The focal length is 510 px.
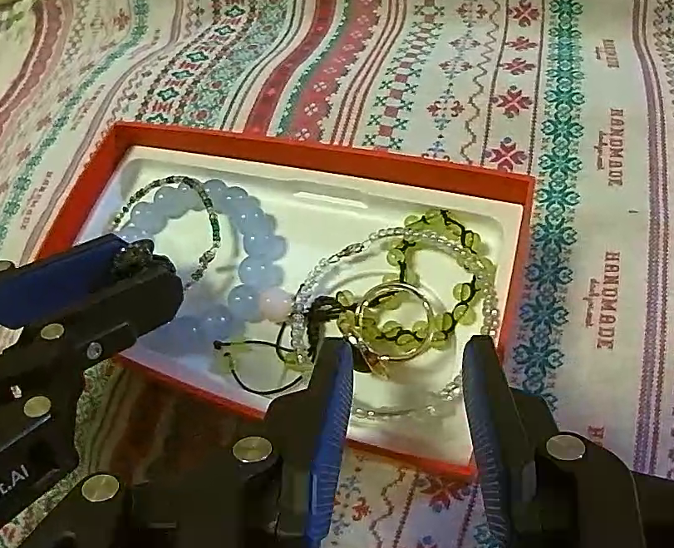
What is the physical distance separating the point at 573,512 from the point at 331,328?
0.106 meters

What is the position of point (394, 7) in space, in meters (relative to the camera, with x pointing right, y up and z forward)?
(0.031, 0.160, 0.277)

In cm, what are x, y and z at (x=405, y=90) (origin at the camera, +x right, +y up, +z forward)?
(3.2, 8.9, 23.4)

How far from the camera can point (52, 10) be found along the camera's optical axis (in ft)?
1.217

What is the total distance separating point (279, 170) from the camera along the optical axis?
186 mm

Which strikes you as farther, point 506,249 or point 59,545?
point 506,249

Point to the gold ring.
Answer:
[398, 302]

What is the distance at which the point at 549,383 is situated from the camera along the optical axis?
169 millimetres

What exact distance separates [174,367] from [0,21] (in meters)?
0.557

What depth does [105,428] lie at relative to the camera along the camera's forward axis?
203 millimetres

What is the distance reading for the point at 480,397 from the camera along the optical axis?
94mm

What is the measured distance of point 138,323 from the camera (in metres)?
0.146

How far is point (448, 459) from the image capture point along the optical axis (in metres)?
0.128

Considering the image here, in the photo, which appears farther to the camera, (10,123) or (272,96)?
(10,123)

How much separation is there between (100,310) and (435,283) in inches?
4.04

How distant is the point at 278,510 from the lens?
0.074 meters

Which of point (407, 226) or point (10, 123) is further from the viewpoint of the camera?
point (10, 123)

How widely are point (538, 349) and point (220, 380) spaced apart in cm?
11.2
